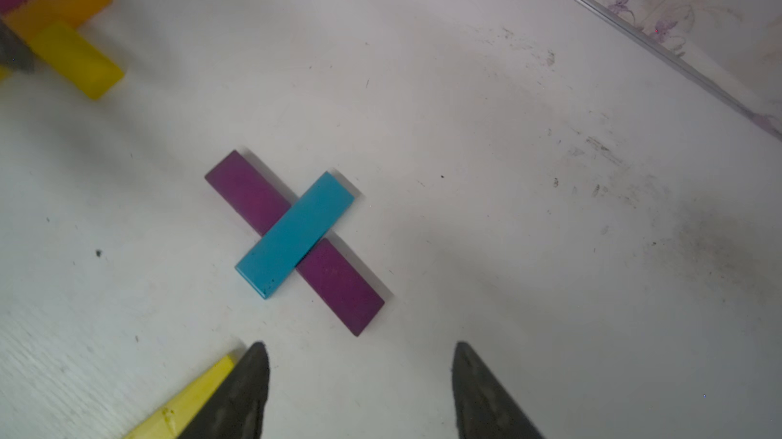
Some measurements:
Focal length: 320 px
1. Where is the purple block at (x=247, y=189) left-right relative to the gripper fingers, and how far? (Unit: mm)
left 79
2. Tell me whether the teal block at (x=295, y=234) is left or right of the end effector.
left
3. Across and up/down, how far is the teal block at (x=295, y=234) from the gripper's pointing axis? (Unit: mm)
left 43, down 49
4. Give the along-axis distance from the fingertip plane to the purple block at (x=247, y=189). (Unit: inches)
5.7
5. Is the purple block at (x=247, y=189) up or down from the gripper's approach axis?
down
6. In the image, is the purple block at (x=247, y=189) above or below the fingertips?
above
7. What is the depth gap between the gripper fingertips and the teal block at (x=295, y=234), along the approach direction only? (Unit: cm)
12.5
